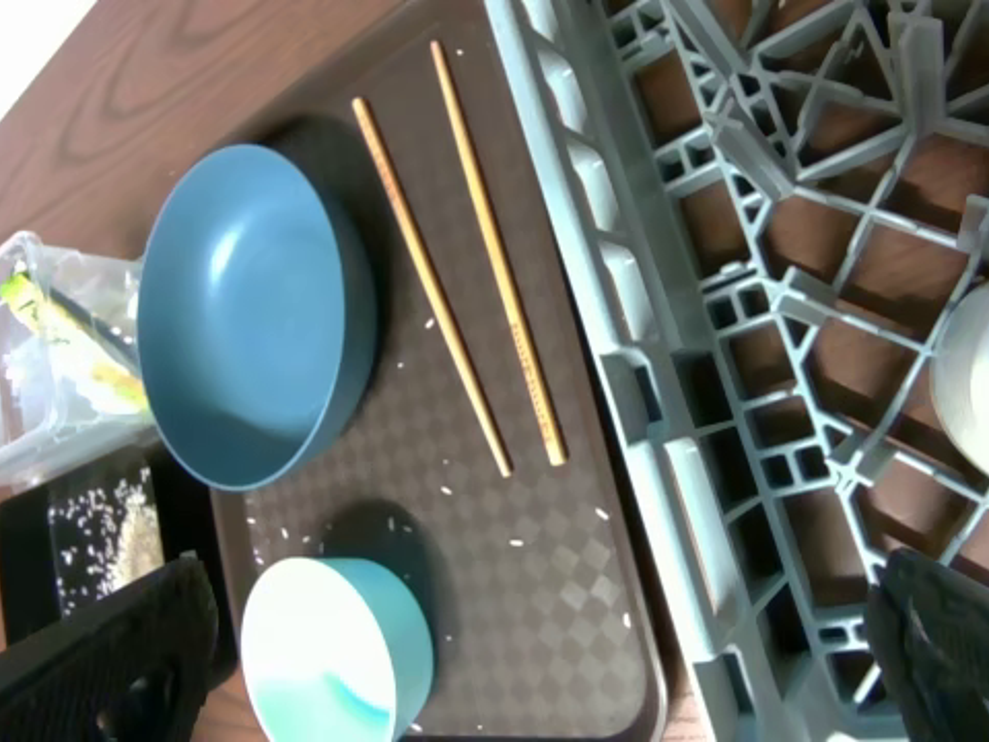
how much further forward from the fingertips to the bowl at (x=256, y=332)
In millimetres, please.
Answer:
about 345 mm
Along the approach direction, how far is the wooden chopstick at (x=425, y=271) past the fingertips (millimetres)?
Answer:
about 285 mm
Is the wooden chopstick at (x=425, y=271) within 49 mm of the gripper's line of approach? Yes or no?
Answer:
no
How far apart sideways are the gripper tips and the bowl at (x=256, y=332), and in what direction (millimetres)?
Answer:
left by 187 mm
